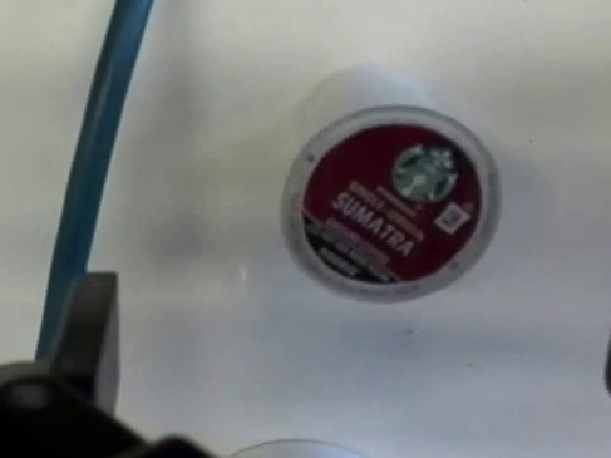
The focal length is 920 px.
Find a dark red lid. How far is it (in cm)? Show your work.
Pixel: (390, 205)
Opposite edges: (285, 203), (494, 203)
Size in the image = 494 - 285 = 209 px
True size ~ 4.6 cm
Distance from the camera = focal length * true size / size in the image = 920 * 4.6 / 209 = 20.2 cm
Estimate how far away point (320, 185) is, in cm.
20.4
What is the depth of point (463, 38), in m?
0.23
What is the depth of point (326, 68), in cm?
23.4
